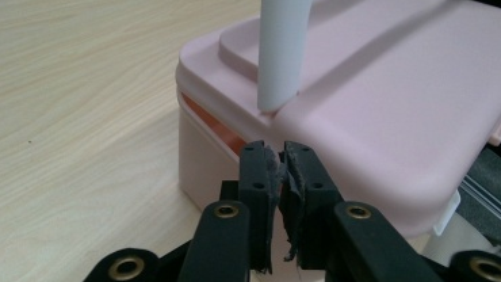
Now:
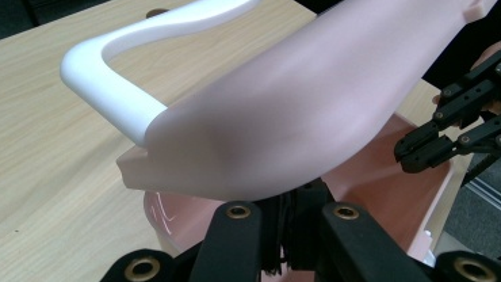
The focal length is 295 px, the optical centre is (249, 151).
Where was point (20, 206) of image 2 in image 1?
[36, 120]
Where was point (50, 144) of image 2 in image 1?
[69, 68]
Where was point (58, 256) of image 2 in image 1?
[71, 170]
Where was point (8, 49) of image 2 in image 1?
out of view
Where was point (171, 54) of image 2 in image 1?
[194, 4]
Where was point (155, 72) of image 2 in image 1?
[177, 18]
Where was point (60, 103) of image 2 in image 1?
[81, 33]
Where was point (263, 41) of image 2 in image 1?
hidden
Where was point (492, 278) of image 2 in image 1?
on the gripper
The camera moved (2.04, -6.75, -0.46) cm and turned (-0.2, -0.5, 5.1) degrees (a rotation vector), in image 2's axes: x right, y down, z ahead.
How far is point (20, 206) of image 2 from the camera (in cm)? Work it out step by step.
In image 1: (36, 120)
Lens distortion: small
Without the rotation = (36, 120) rotated by (0.2, 0.5, -5.1) degrees = (38, 138)
Shift in y = 138 - 206 = -68 px
Pixels from centre = 138 - 151 = -13 px
Depth = (focal length * move down - pixels from centre * move ahead) / shift = (295 * (-6.75) - (-13) * (-0.46)) / (-68) = (-1991.25 - 5.98) / (-68) = -1997.23 / (-68) = 29.4 cm
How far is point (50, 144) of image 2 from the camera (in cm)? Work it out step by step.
In image 1: (69, 68)
Lens distortion: small
Without the rotation = (69, 68) rotated by (0.2, 0.5, -5.1) degrees = (66, 83)
Shift in y = 83 - 144 = -61 px
Pixels from centre = 83 - 151 = -68 px
Depth = (focal length * move down - pixels from centre * move ahead) / shift = (295 * (-6.75) - (-68) * (-0.46)) / (-61) = (-1991.25 - 31.28) / (-61) = -2022.53 / (-61) = 33.2 cm
